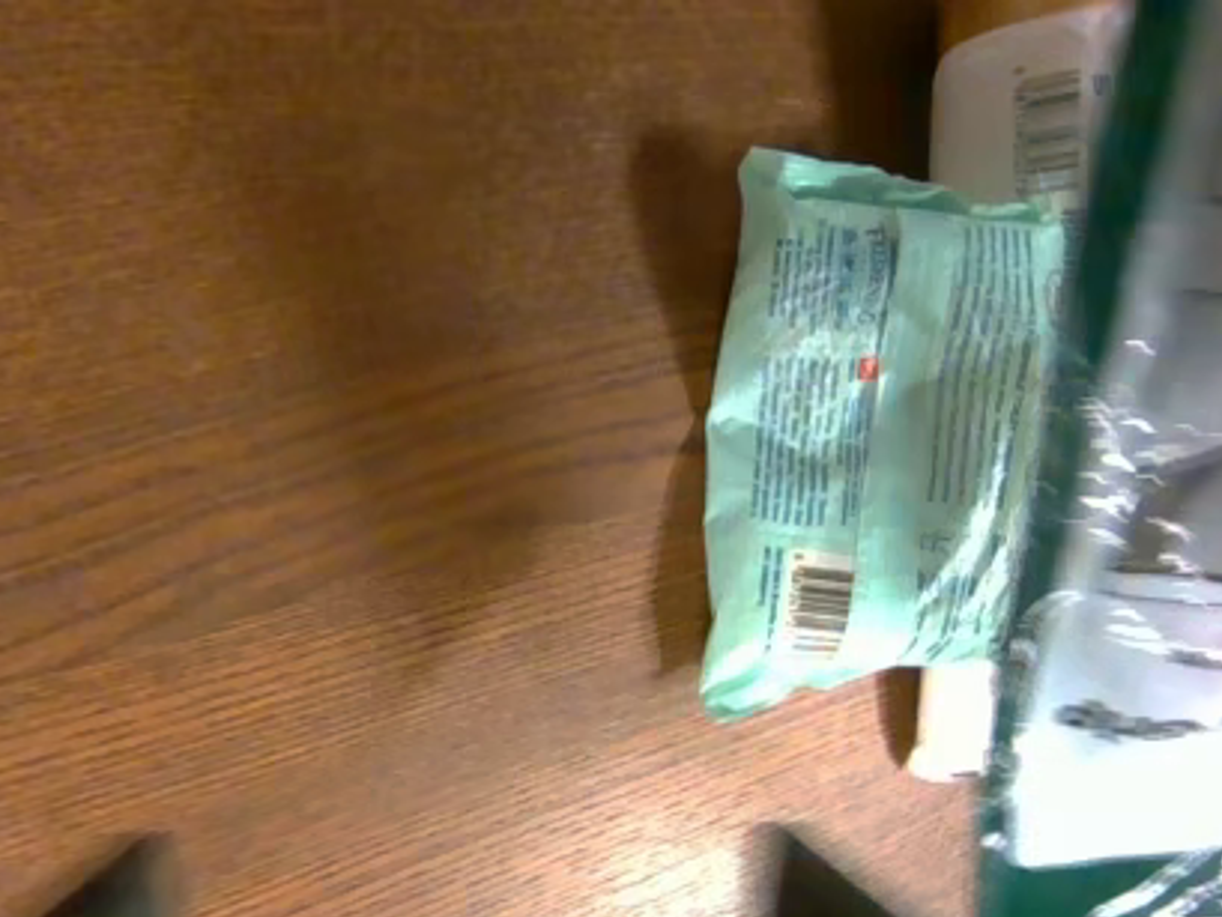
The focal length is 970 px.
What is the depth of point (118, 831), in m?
0.18
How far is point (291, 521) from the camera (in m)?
0.19
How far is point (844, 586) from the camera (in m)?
0.21
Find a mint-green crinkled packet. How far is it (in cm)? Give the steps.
Pixel: (873, 416)
Opposite edges: (840, 683), (907, 179)
Size in pixels = √((907 − 840)² + (683 − 179)²) = 508 px
Physical size ≈ 11.1 cm
Depth = focal length × physical size ÷ size in pixels = 970 × 11.1 ÷ 508 = 21.2 cm
